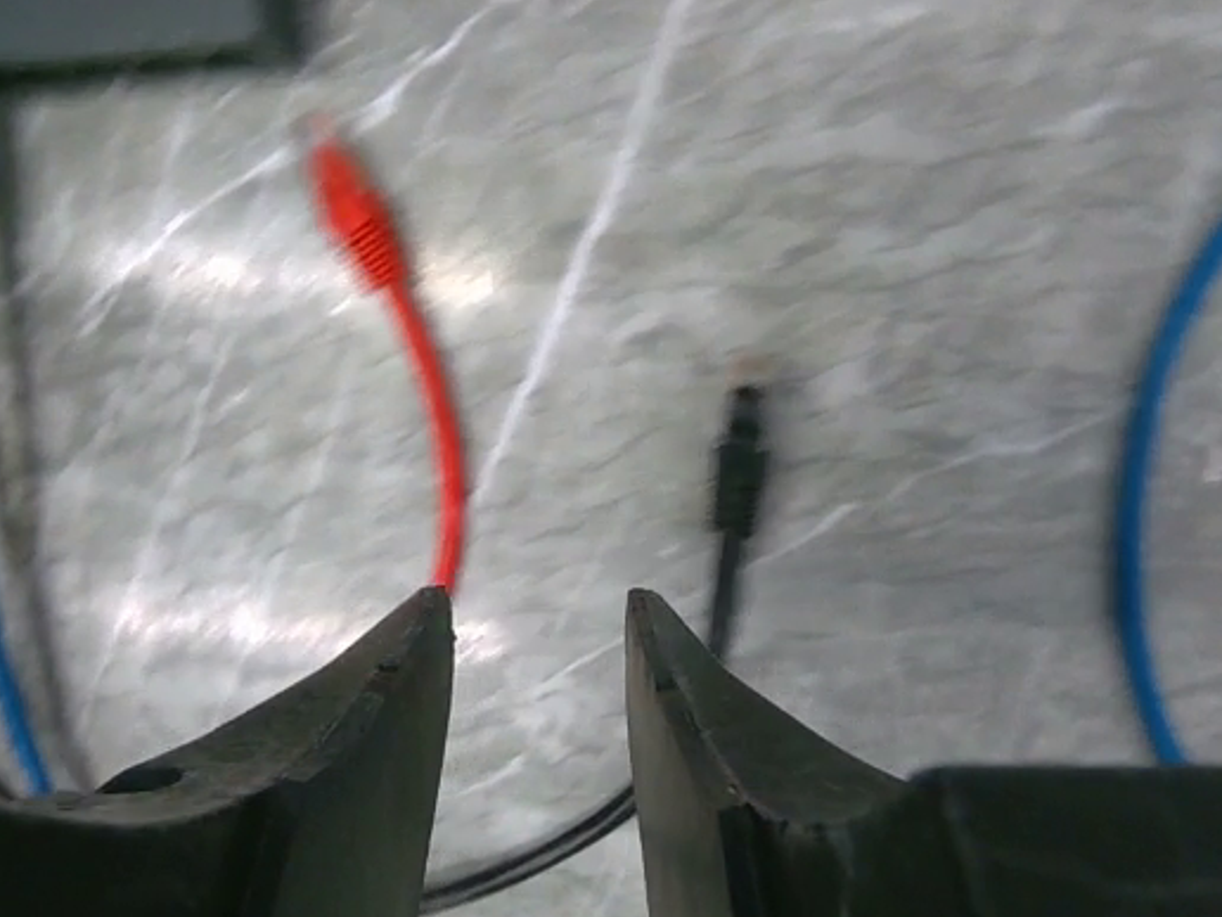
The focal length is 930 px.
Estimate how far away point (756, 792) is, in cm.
7.2
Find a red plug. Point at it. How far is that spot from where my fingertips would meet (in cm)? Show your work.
Where the fingertips would meet: pixel (534, 613), depth ≈ 14.9 cm
Red plug: pixel (351, 204), depth ≈ 22.0 cm
Ahead = object depth - fingertip depth = 22.0 - 14.9 = 7.1 cm
Right of the fingertips ≈ -4.6 cm
Down from the fingertips ≈ -8.8 cm
Total distance = √(ahead² + right² + down²) = √(7.1² + (-4.6)² + (-8.8)²) = 12.2 cm
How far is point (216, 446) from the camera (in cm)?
24.1
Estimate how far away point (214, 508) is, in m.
0.243
